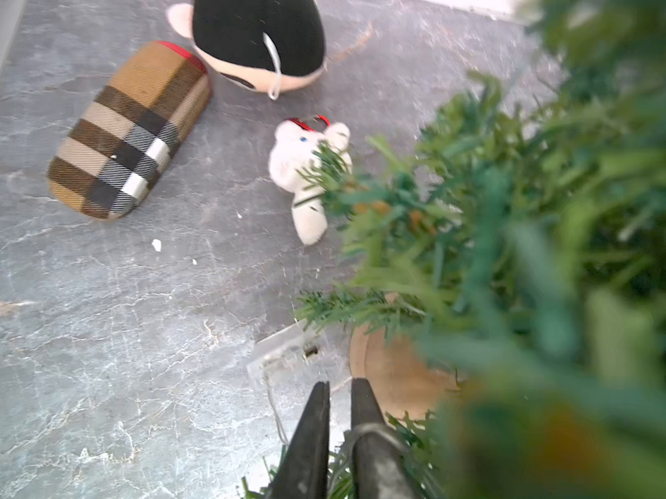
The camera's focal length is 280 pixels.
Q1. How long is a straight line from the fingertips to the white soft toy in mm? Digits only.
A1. 191

